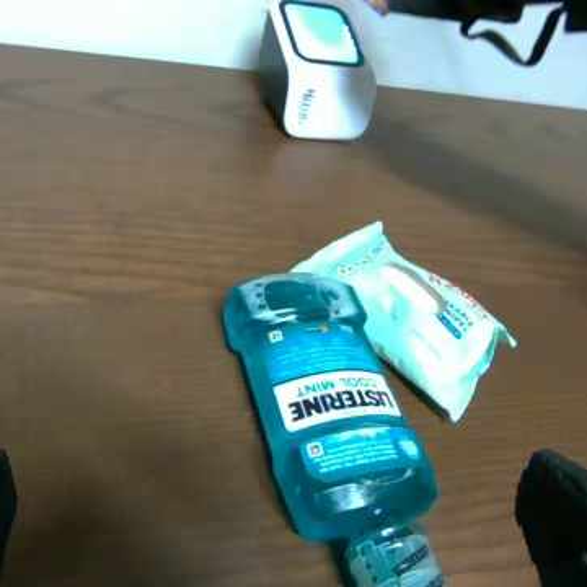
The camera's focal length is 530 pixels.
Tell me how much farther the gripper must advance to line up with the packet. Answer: About 7.0 inches.
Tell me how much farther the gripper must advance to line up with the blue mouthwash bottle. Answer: About 3.5 inches.
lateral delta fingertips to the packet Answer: 3.7 inches to the right, more or less.
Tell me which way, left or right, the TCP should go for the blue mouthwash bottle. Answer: That's right.
